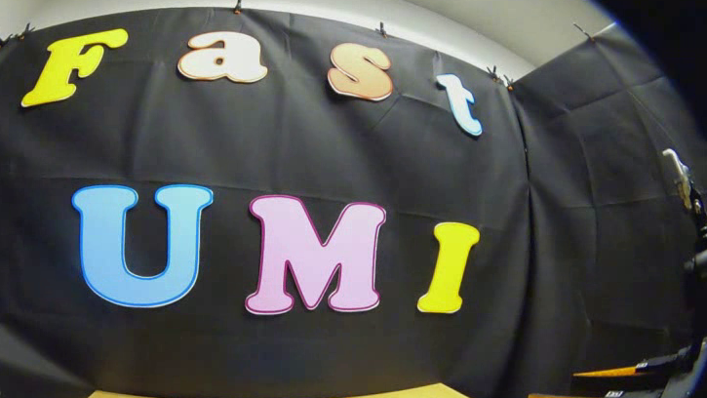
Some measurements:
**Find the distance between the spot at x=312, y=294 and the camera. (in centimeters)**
69.6

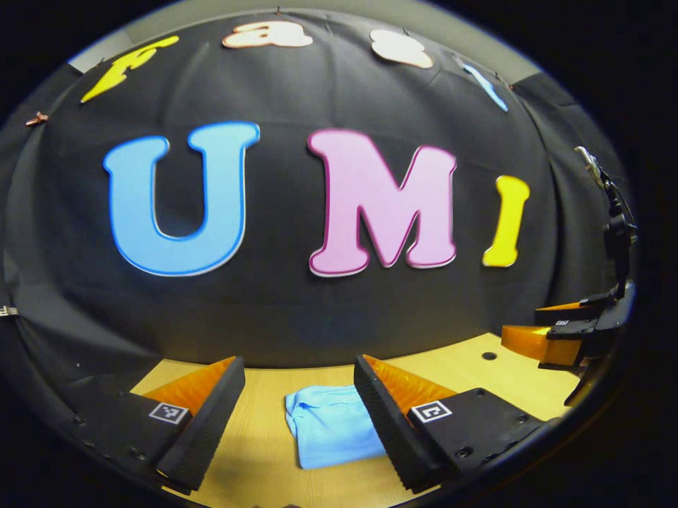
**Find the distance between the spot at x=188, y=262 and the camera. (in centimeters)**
34.1

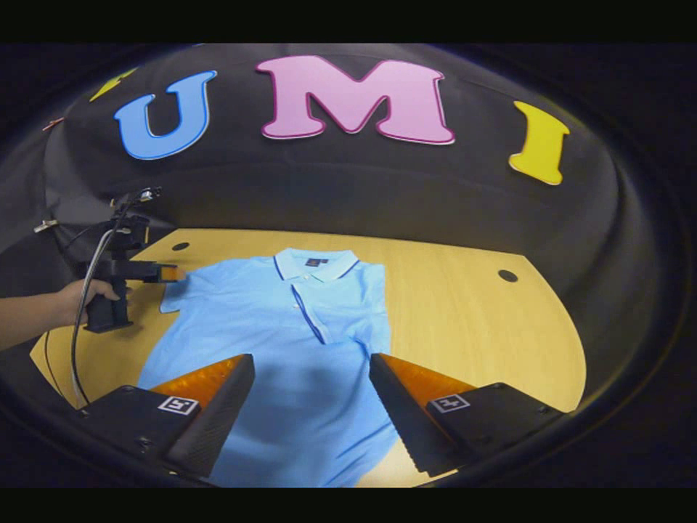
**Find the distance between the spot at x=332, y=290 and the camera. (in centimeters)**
38.1

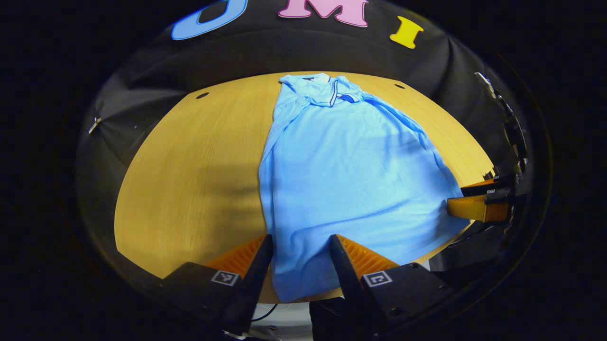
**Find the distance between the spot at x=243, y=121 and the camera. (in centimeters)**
26.3

